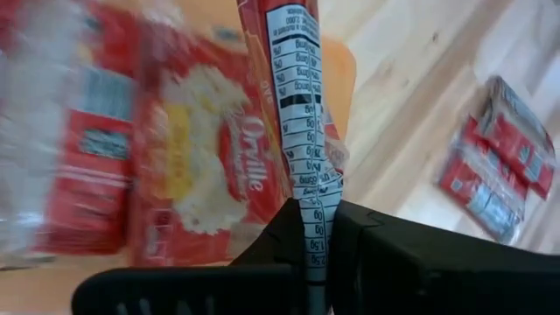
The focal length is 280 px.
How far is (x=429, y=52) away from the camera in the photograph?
404 mm

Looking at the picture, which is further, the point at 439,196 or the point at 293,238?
the point at 439,196

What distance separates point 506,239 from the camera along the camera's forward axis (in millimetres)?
430

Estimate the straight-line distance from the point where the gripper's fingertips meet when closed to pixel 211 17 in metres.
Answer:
0.224

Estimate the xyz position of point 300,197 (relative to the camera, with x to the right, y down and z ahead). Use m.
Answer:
(0.006, 0.011, 0.086)

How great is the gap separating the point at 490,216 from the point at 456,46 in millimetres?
263

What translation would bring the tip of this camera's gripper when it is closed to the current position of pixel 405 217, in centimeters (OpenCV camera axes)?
(14.3, 5.2, 24.2)

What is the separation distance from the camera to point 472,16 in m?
0.458

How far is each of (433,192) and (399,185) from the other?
62mm

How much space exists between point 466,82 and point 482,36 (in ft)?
0.333

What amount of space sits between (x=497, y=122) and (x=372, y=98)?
0.249 meters

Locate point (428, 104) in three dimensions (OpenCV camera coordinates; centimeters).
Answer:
(20.3, -7.7, 39.2)

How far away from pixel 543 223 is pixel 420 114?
0.319 metres

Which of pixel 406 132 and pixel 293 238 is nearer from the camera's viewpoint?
pixel 293 238

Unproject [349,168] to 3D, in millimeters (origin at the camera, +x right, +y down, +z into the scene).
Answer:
(76, 9, 323)

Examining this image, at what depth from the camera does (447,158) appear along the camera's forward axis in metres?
0.396

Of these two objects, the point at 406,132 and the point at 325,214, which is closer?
the point at 325,214

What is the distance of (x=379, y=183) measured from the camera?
1.115ft

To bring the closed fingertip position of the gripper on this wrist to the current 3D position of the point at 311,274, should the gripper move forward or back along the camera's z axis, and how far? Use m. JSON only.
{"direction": "back", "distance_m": 0.027}

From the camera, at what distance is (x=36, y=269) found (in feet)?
0.645

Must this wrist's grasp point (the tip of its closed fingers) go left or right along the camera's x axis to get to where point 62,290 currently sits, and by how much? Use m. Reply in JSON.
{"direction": "left", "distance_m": 0.169}

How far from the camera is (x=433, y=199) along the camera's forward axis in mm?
376

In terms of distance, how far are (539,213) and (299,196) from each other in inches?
22.94

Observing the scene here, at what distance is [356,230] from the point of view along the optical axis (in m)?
0.072

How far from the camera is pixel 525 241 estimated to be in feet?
1.478
